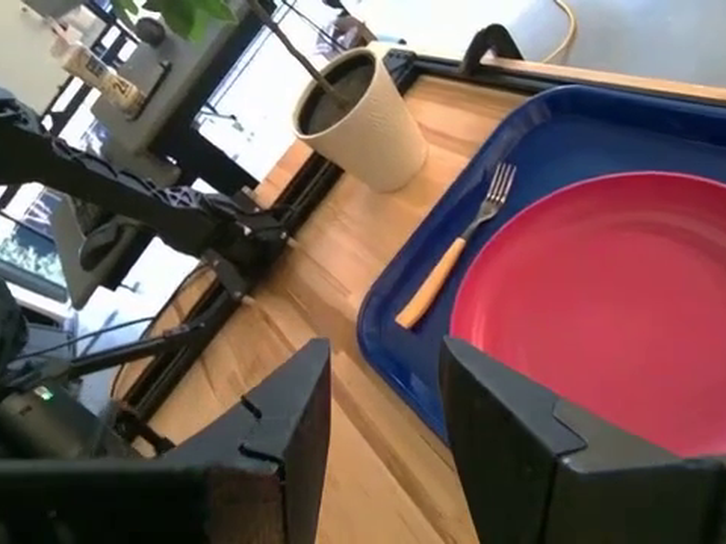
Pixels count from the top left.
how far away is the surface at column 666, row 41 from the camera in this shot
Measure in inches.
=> The camera is 60.2 inches from the surface at column 666, row 41.
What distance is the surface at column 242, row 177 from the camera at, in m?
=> I'd estimate 1.068 meters.
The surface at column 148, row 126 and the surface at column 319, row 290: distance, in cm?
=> About 56.9 centimeters, straight-line.
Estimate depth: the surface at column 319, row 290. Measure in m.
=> Around 0.639 meters.
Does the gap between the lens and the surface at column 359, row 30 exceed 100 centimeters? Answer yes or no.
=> yes
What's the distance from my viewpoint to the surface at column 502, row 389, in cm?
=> About 8.0 centimeters.
